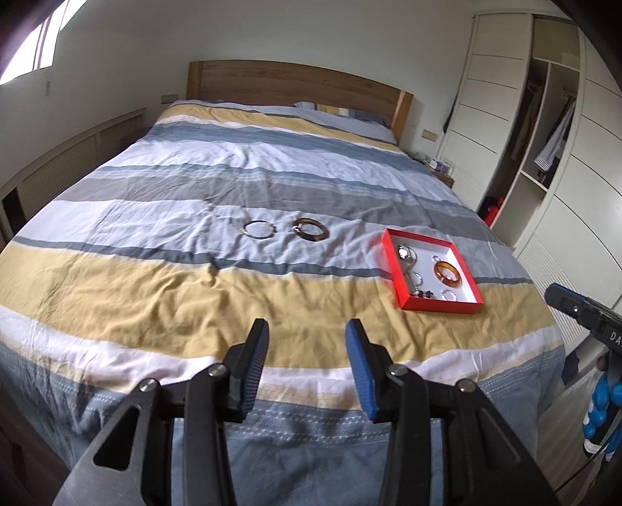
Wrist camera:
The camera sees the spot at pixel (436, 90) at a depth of 152.3 cm.
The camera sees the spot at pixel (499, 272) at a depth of 55.6 cm.
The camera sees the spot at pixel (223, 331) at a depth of 30.2 cm.
